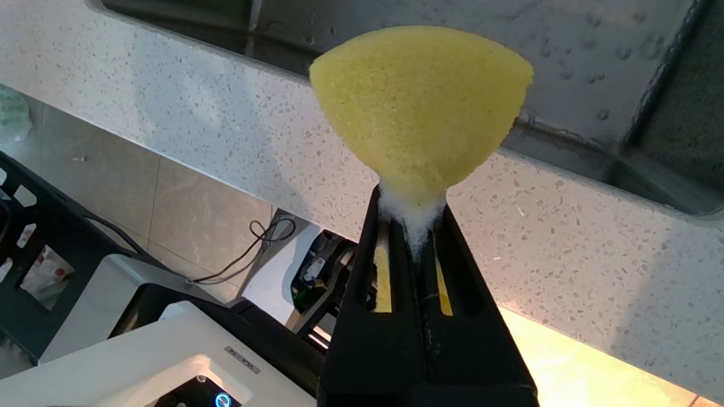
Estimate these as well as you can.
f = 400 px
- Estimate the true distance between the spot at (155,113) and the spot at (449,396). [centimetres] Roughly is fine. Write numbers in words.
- thirty-six centimetres
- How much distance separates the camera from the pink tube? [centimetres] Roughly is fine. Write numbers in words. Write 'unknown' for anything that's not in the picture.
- unknown
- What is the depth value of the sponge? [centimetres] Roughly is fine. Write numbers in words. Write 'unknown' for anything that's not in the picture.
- ten centimetres
